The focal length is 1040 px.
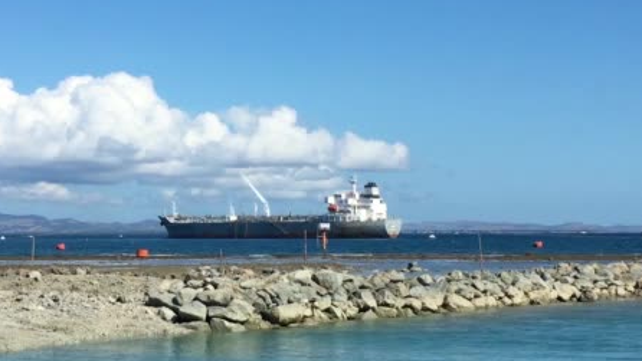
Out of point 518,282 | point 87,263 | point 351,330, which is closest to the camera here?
point 351,330

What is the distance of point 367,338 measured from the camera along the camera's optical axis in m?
25.6

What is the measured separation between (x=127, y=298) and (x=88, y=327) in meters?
4.28

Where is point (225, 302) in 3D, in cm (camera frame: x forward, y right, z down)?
(2739, -253, 323)

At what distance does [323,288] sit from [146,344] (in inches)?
344

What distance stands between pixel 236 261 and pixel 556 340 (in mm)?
42247

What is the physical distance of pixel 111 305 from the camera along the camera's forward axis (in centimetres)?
2706

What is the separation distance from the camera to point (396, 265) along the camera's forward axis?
2413 inches

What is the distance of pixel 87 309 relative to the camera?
26037 millimetres

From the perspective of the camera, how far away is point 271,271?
162ft

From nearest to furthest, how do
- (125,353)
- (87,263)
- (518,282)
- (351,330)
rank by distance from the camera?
(125,353)
(351,330)
(518,282)
(87,263)

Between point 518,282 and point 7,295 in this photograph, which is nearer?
point 7,295

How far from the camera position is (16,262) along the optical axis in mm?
62605

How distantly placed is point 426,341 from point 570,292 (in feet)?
46.4

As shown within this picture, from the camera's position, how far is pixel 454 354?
2279 centimetres

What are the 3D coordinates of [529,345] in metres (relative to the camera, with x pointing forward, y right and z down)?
(24.49, 4.87, 3.88)

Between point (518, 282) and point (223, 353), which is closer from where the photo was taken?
point (223, 353)

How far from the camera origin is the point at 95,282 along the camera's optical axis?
36519 mm

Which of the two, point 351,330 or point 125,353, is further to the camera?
point 351,330

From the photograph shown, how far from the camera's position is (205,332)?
25829 mm

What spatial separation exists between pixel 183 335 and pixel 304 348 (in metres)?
3.42

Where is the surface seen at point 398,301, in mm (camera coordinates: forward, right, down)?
(31383, 2317, 3643)

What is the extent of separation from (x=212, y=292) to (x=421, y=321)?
6.20 meters
